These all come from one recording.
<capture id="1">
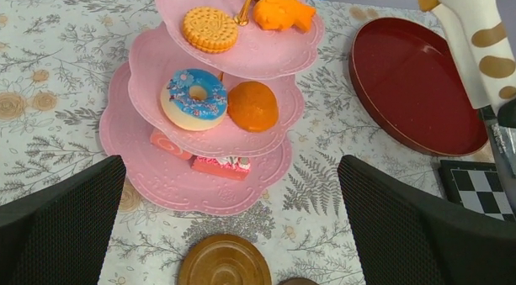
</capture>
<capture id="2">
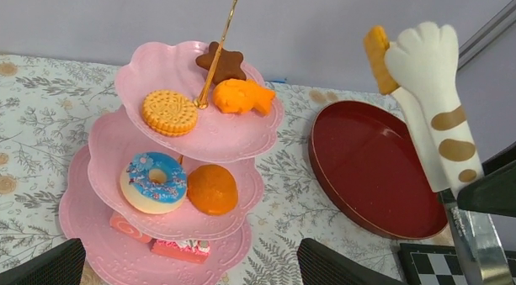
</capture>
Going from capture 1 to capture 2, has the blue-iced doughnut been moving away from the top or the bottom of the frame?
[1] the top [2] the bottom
[1] the top
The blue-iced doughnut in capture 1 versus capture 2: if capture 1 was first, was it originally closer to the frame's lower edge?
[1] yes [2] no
[2] no
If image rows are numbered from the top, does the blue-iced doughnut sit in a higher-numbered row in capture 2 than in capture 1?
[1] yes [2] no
[1] yes
